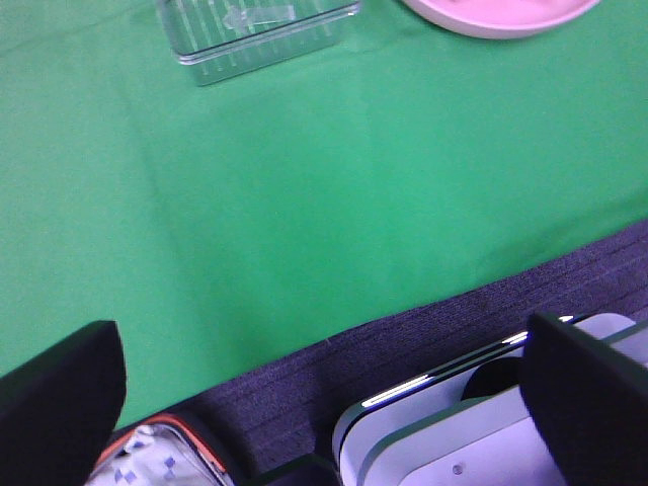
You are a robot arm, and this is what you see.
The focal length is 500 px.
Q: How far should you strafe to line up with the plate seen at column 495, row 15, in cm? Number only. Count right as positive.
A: 14
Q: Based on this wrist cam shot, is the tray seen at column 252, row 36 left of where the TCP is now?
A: yep
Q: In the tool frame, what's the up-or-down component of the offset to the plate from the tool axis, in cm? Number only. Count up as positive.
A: 8
